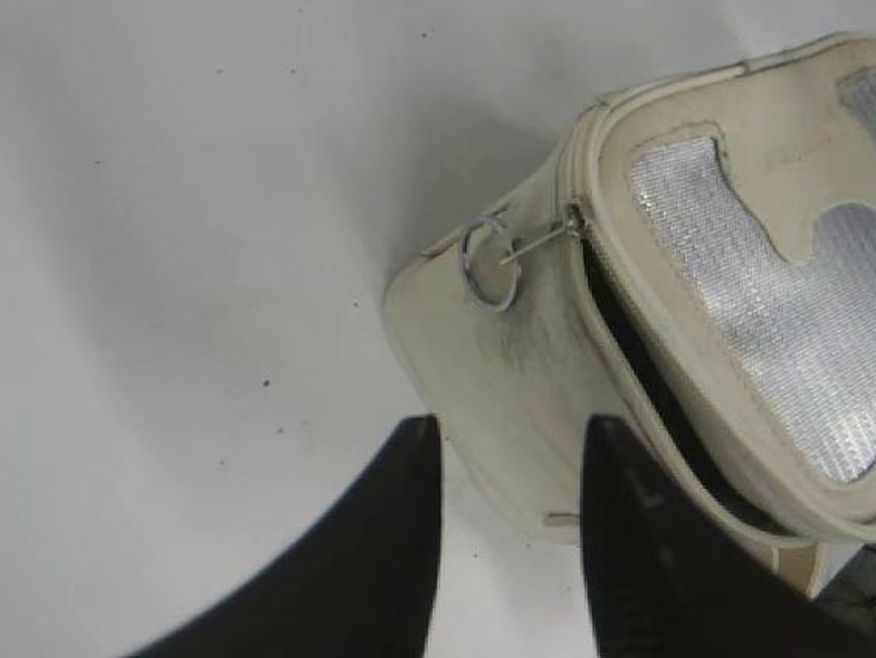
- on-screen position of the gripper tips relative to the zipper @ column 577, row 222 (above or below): below
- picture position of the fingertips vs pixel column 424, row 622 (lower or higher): higher
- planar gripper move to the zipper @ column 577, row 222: 1.8 cm right, 1.2 cm up
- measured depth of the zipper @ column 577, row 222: 20.4 cm
